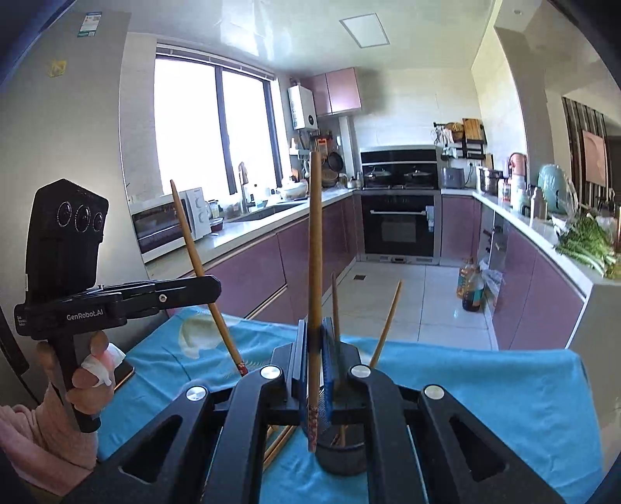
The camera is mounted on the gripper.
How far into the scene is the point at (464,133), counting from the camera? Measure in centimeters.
195.0 cm
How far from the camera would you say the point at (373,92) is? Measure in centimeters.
224.3 cm
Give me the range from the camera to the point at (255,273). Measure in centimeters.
112.6 cm
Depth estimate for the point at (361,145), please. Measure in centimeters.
261.1 cm
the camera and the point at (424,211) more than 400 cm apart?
no
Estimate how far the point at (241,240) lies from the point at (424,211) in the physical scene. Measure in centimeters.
182.6 cm
